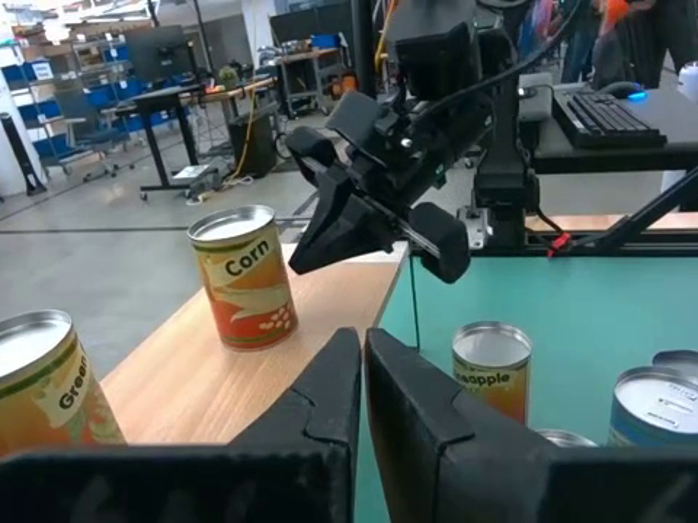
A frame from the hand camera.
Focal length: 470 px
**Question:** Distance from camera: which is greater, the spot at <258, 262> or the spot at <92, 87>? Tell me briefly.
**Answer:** The spot at <92, 87>.

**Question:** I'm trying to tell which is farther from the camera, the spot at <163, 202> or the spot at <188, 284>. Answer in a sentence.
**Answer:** The spot at <163, 202> lies farther out.

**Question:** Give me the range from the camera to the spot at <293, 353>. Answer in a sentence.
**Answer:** Its depth is about 360 mm.

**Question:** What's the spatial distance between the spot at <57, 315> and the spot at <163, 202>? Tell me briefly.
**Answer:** Best guess: 4262 mm.

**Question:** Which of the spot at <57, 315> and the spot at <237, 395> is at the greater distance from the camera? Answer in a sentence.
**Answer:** That's the spot at <237, 395>.

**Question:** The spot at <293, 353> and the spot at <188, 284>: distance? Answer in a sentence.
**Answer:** It comes to 2507 mm.

